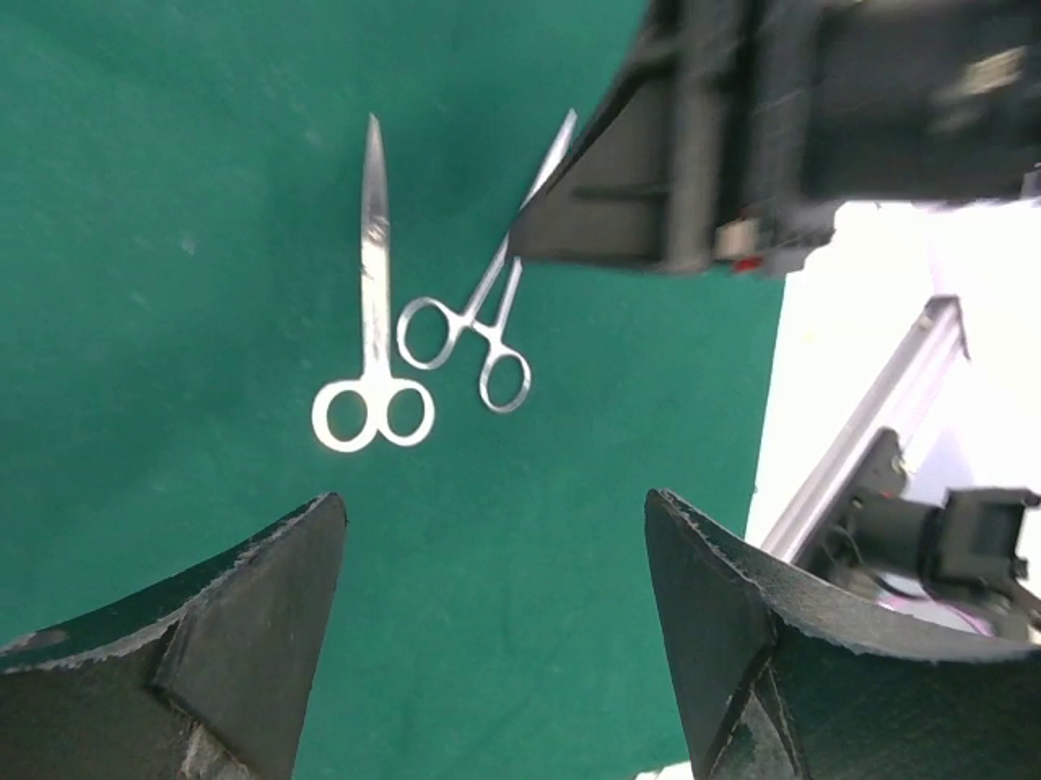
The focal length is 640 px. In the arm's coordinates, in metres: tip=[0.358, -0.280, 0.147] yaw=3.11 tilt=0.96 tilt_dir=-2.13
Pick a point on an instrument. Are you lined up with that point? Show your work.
Instrument: at (378, 385)
Spot straight below the gripper: (314, 442)
Gap right in the image ≈ 0.027 m
Gap up in the image ≈ 0.022 m
Image right, in the arm's axes = (cos(yaw), sin(yaw)) = (cos(3.11), sin(3.11)) = (-1.000, 0.032)
Image up, in the arm's axes = (-sin(yaw), cos(yaw)) = (-0.032, -1.000)
Move = gap right × image right + gap up × image up = 0.027 × (-1.000, 0.032) + 0.022 × (-0.032, -1.000) = (-0.028, -0.021) m
Goal = tip + move = (0.358, -0.280) + (-0.028, -0.021) = (0.330, -0.301) m
Distance to move = √((-0.028)² + (-0.021)²) = 0.035 m
Lined up (within 0.02 m)? 0.035 ≥ 0.02, so no
